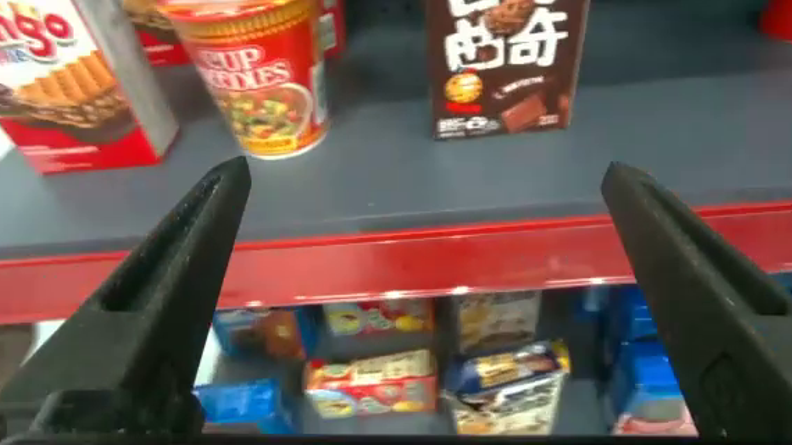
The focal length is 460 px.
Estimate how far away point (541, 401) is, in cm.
46.7
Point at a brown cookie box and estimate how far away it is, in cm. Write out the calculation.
Location: (510, 35)
Edge pixels: (428, 42), (582, 42)
Apparent size = 582 − 428 = 154 px
Real size ≈ 9.2 cm
Distance = focal length × real size ÷ apparent size = 460 × 9.2 ÷ 154 = 27.5 cm
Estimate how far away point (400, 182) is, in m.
0.28
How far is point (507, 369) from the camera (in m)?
0.45
